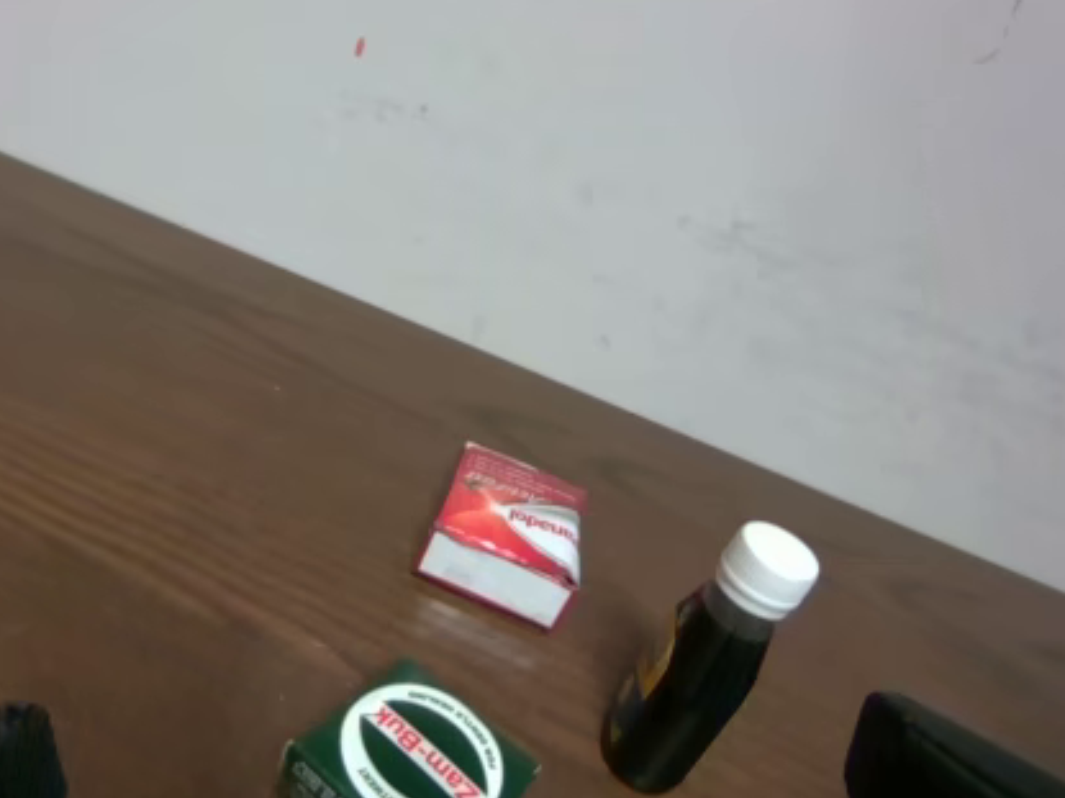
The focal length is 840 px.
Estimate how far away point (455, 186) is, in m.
0.558
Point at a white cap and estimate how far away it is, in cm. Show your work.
Pixel: (768, 560)
Endpoints: (729, 543), (801, 597)
Size in the image = sqrt((801 - 729)^2 + (597 - 543)^2) = 90 px
Actual size: about 2.9 cm
Depth = focal length * actual size / size in the image = 840 * 2.9 / 90 = 27.1 cm
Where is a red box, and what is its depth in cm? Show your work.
Pixel: (499, 555)
Endpoints: (442, 508), (578, 563)
Size in the image = sqrt((578 - 442)^2 + (563 - 508)^2) = 147 px
Actual size: about 6.5 cm
Depth = focal length * actual size / size in the image = 840 * 6.5 / 147 = 37.1 cm
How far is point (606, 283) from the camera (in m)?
0.566
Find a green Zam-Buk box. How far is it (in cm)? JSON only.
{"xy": [404, 776], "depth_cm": 25.8}
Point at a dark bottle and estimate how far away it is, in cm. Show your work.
Pixel: (681, 691)
Endpoints: (673, 634), (751, 689)
Size in the image = sqrt((751 - 673)^2 + (689 - 634)^2) = 95 px
Actual size: about 3.3 cm
Depth = focal length * actual size / size in the image = 840 * 3.3 / 95 = 29.2 cm
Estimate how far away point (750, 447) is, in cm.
60.0
